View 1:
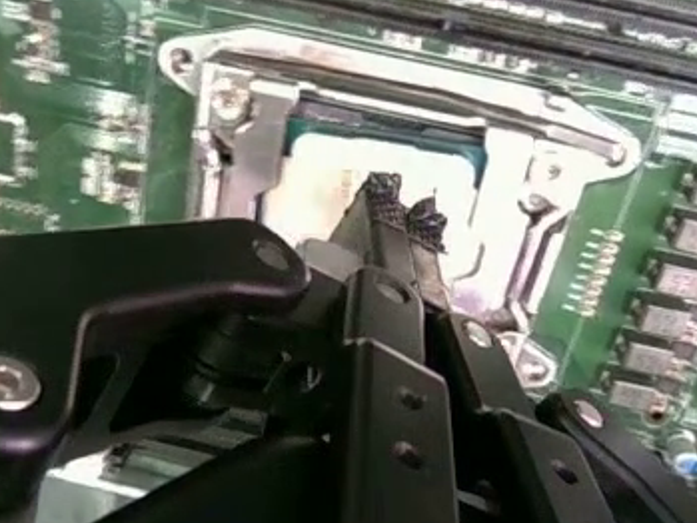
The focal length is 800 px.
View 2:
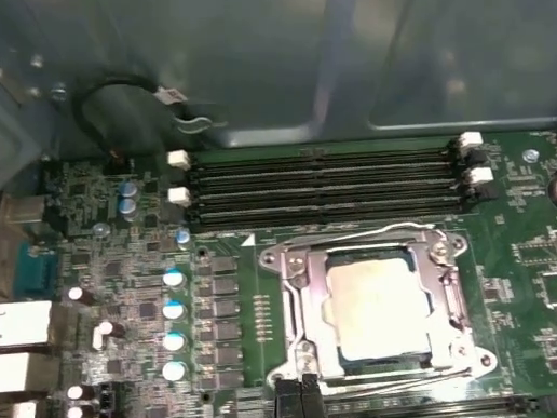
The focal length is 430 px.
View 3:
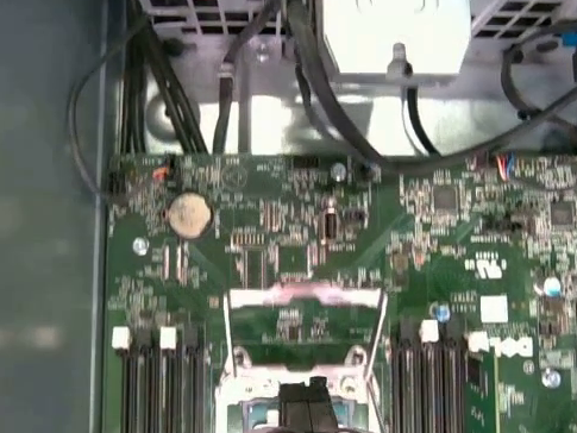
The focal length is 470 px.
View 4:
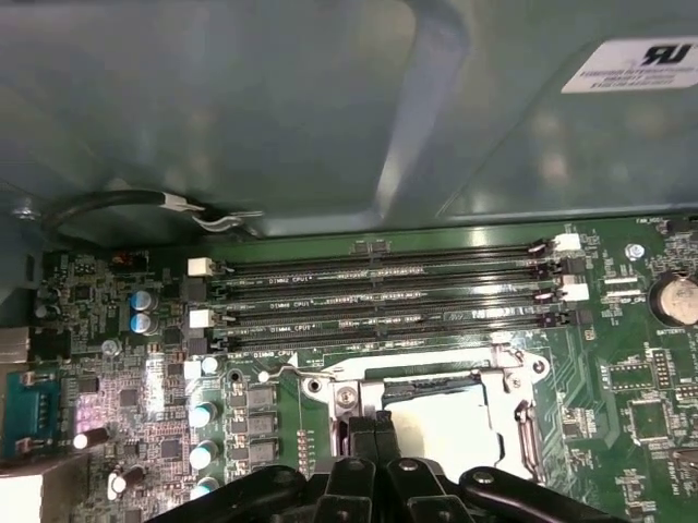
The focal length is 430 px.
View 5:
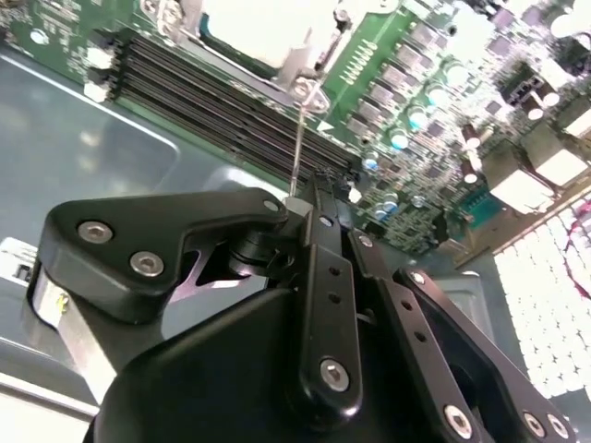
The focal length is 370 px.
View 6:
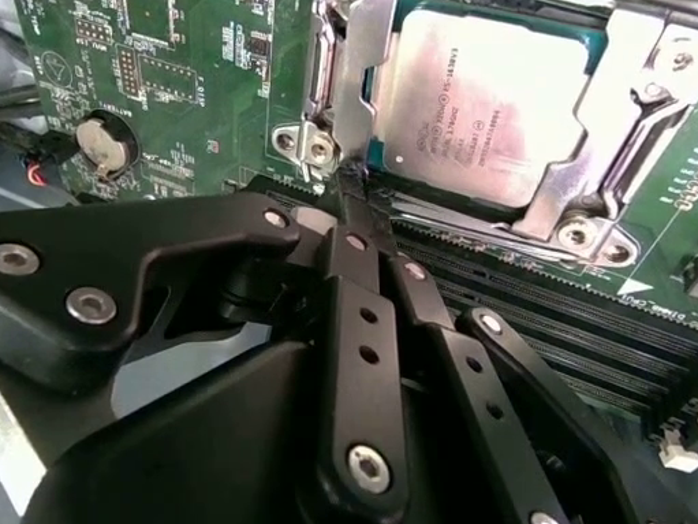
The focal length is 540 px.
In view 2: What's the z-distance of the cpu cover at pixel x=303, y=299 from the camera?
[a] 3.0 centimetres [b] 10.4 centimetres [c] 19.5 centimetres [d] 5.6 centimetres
c
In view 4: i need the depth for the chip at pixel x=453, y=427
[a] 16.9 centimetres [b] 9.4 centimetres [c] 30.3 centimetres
a
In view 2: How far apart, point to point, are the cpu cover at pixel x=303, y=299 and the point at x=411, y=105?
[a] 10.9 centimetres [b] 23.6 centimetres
a
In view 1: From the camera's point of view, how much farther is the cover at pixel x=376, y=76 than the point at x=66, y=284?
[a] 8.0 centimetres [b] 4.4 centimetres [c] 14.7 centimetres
a
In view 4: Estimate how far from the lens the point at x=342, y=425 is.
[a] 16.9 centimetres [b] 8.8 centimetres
a
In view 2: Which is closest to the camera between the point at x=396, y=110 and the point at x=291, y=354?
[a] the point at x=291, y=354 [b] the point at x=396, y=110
a
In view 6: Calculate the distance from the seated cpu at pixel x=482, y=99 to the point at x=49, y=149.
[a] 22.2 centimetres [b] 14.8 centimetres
b
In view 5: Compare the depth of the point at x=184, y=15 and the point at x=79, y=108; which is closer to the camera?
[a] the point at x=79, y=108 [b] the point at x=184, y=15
b
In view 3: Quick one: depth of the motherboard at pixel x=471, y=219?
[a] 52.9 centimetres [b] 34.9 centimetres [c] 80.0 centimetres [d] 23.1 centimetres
d
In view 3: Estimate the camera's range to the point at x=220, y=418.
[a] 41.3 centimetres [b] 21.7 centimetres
b
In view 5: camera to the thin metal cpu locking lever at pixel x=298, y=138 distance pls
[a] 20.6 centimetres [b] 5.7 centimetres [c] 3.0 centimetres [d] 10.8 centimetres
a
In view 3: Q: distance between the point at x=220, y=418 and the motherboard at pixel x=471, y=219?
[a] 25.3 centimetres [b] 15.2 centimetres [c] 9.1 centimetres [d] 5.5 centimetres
b
